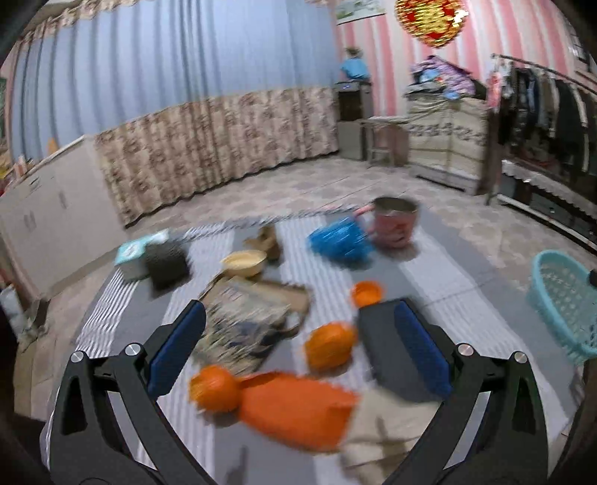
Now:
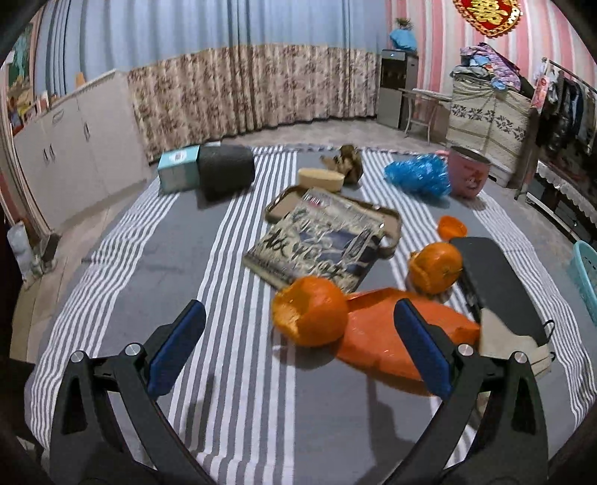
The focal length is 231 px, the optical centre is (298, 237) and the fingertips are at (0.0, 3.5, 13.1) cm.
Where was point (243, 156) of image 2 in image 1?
[178, 251]
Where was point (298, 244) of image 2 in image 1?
[214, 334]
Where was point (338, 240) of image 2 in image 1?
[245, 327]
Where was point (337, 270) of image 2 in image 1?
[241, 354]
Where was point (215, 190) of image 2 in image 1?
[163, 280]
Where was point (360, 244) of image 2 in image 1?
[262, 330]
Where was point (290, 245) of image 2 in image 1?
[208, 335]
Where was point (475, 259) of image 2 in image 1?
[380, 328]
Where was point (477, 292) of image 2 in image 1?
[373, 364]
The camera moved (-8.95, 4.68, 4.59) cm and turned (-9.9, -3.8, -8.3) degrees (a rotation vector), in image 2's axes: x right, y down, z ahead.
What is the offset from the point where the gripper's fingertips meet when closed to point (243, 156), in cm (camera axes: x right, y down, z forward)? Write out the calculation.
Same point in image 1: (178, 251)
Lens distortion: too large to triangulate
Depth ~ 28.6 cm
Right of the camera ~ -7.3 cm
Down from the camera ~ -10.7 cm
Offset = (right, down, depth) - fingertips = (-7.3, -10.7, 28.6) - (0.0, 3.5, 13.1) = (-7.3, -14.2, 15.5) cm
If I closed now, would that point be between the fingertips? no
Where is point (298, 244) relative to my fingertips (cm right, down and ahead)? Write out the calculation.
Same point in image 1: (214, 334)
Lens distortion: too large to triangulate
Depth ~ 20.1 cm
Right of the camera = (x - centre x) * depth / focal length = (298 - 298) * 20.1 / 231 = 0.0 cm
Down from the camera = (y - centre y) * depth / focal length = (244 - 237) * 20.1 / 231 = 0.6 cm
Offset = (right, down, depth) - fingertips = (0.0, 0.6, 20.1) - (0.0, 3.5, 13.1) = (0.0, -2.9, 7.0) cm
If I closed now, would that point be between the fingertips? no
